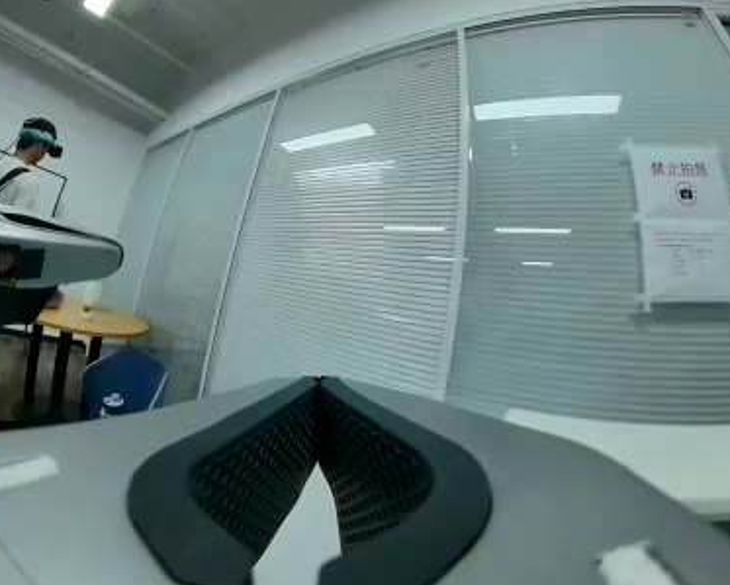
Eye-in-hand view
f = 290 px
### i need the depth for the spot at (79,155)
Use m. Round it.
1.95 m.

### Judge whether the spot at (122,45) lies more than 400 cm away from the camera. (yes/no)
No.

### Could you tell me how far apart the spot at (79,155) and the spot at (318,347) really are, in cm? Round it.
321 cm.

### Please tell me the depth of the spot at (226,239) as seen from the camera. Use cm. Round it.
145 cm.

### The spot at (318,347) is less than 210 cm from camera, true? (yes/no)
Yes.

